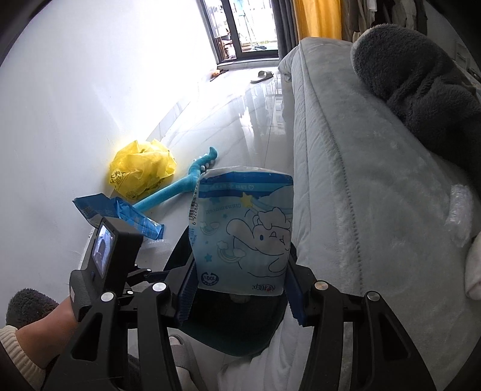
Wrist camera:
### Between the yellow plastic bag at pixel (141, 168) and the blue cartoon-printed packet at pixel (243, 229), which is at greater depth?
The yellow plastic bag lies farther out.

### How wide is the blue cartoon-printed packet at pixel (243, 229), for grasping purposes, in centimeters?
Around 5.7 cm across.

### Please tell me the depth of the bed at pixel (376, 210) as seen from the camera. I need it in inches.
Approximately 5.1 in.

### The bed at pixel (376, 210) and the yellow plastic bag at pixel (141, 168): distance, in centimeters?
Best guess: 84.3 cm.

